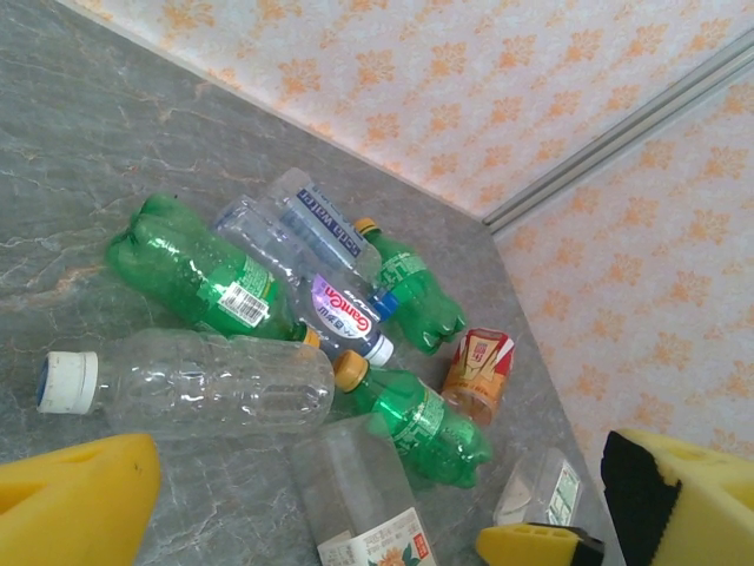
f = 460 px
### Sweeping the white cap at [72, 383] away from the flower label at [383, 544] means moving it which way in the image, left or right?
Left

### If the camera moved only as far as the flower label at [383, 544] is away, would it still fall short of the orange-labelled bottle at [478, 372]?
Yes

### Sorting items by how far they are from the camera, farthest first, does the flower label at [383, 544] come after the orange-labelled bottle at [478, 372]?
Yes

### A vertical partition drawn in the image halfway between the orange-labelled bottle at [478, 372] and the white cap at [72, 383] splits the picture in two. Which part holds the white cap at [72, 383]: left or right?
Left

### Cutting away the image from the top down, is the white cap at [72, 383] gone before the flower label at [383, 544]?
Yes

